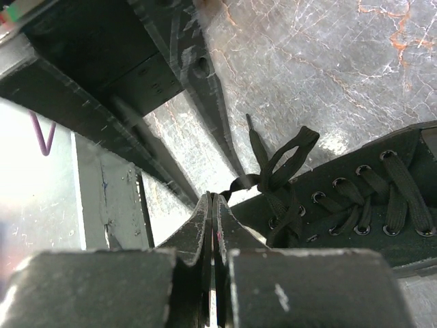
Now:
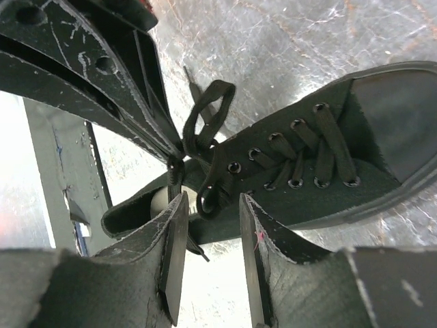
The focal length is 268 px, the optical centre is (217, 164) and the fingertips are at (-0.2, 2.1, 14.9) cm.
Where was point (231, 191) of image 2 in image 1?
[301, 234]
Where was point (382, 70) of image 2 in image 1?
out of view
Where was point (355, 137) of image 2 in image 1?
[428, 185]
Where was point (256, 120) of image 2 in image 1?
[313, 165]
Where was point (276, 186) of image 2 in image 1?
[342, 231]
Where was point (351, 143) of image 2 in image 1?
[423, 191]
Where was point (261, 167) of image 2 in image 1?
[327, 211]
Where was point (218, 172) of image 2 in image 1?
[293, 214]
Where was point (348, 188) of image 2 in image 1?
[422, 237]
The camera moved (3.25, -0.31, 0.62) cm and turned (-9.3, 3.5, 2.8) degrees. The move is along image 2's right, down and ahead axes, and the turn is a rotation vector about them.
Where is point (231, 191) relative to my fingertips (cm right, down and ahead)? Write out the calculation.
In image 1: (301, 234)
Lens distortion: small
Without the rotation = (301, 234) rotated by (9.3, -3.5, -2.8) degrees = (283, 185)
Disparity in x = 283 - 231 = 52 px
Pixels from centre = 283 - 217 = 66 px
Depth = (focal length * move right - pixels from centre * move ahead) / disparity = (268 * 3.25 - 66 * 0.62) / 52 = (871 - 40.92) / 52 = 830.08 / 52 = 16.0 cm
Right of the camera = (x - centre x) * depth / focal length = (231 - 217) * 16.0 / 268 = 0.8 cm
Down from the camera = (y - centre y) * depth / focal length = (191 - 164) * 16.0 / 268 = 1.6 cm
From the fingertips = (right, down, depth) - fingertips = (0.8, 1.6, 16.0) - (-0.2, 2.1, 14.9) = (1.0, -0.5, 1.1) cm
Between the fingers? maybe
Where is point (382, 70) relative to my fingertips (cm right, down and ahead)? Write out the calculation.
In image 1: out of view, so can't triangulate
Depth ~ 15.3 cm
Right of the camera ~ 9.5 cm
Down from the camera ~ -5.5 cm
From the fingertips = (right, down, depth) - fingertips = (9.5, -5.5, 15.3) - (-0.2, 2.1, 14.9) = (9.7, -7.6, 0.4) cm
Between the fingers? no
